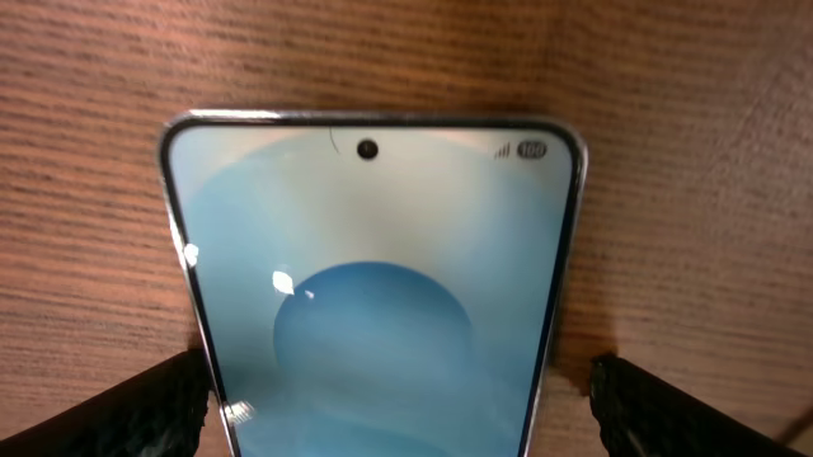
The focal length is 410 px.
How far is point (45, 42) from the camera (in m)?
0.07
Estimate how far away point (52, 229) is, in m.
0.08
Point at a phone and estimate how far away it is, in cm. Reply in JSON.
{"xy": [371, 226], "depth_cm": 7.6}
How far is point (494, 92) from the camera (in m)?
0.07
